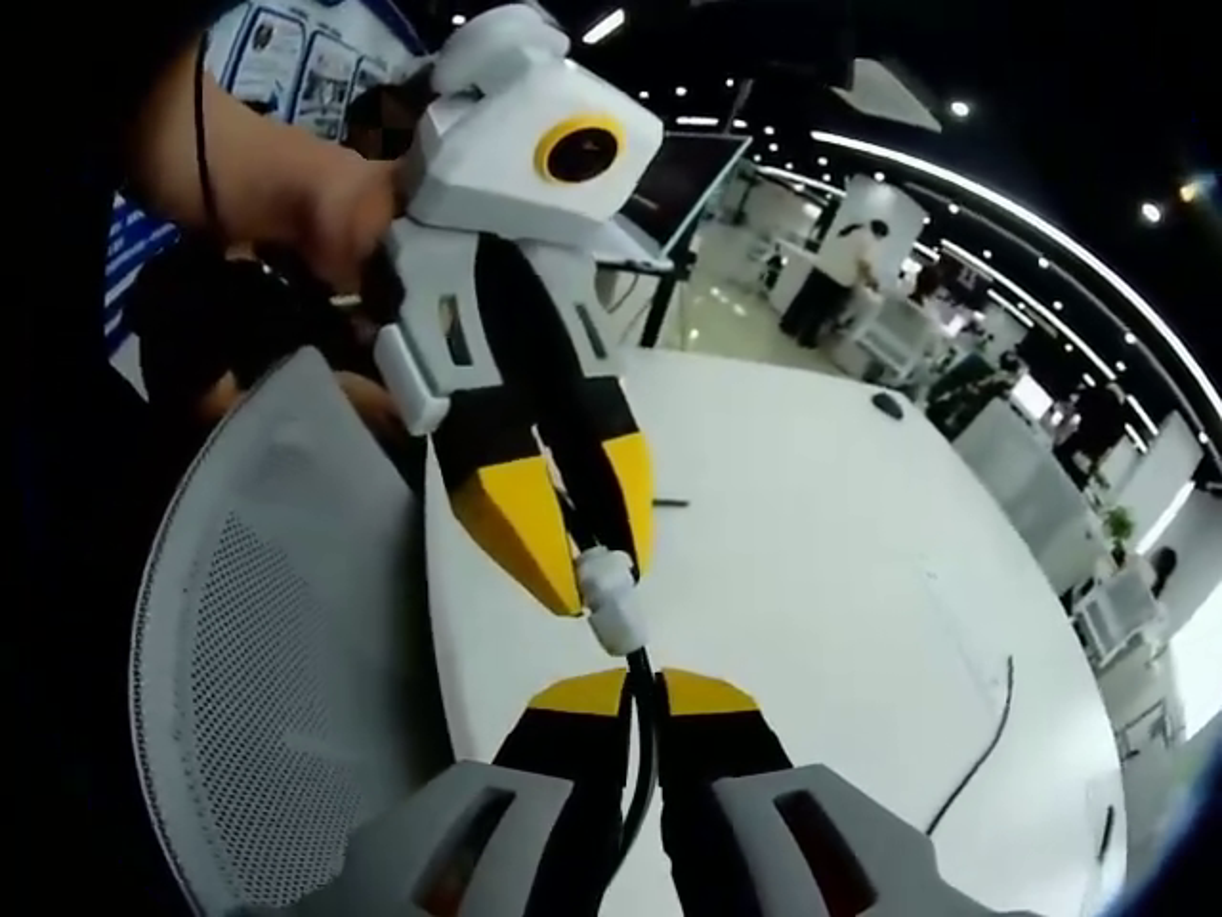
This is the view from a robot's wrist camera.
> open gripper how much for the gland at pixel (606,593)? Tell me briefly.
I'd say 1.5 cm.
